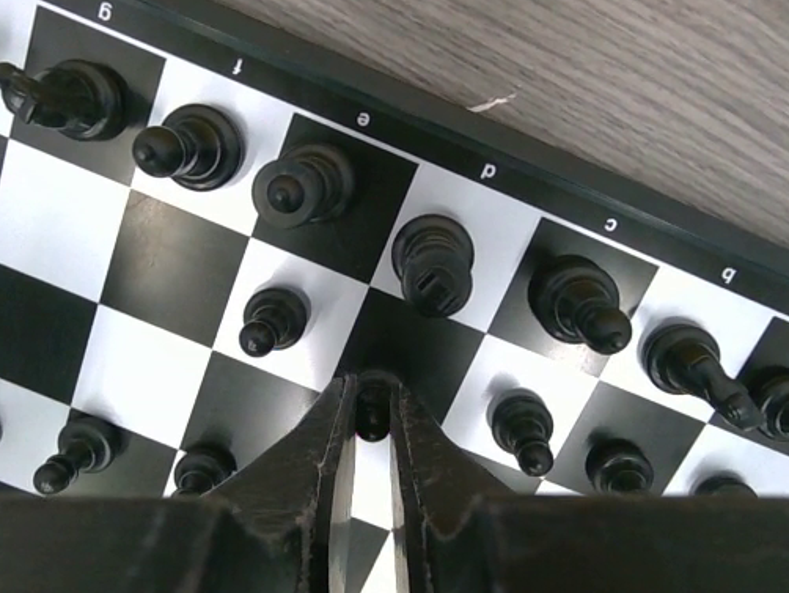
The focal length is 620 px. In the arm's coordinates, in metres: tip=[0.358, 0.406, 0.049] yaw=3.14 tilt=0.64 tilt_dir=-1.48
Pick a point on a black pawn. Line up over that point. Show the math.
Black pawn: pixel (373, 408)
Spot straight below the gripper: (371, 399)
Offset right in the picture ≈ 0.002 m
Offset up in the picture ≈ 0.002 m
Picture right, in the arm's axes = (cos(yaw), sin(yaw)) = (cos(3.14), sin(3.14)) = (-1.000, 0.002)
Picture up, in the arm's axes = (-sin(yaw), cos(yaw)) = (-0.002, -1.000)
Move = offset right × picture right + offset up × picture up = 0.002 × (-1.000, 0.002) + 0.002 × (-0.002, -1.000) = (-0.002, -0.002) m
Goal = tip + move = (0.358, 0.406) + (-0.002, -0.002) = (0.356, 0.404) m
Distance to move = √((-0.002)² + (-0.002)²) = 0.003 m
Lined up already (within 0.02 m)? 0.003 < 0.02, so yes
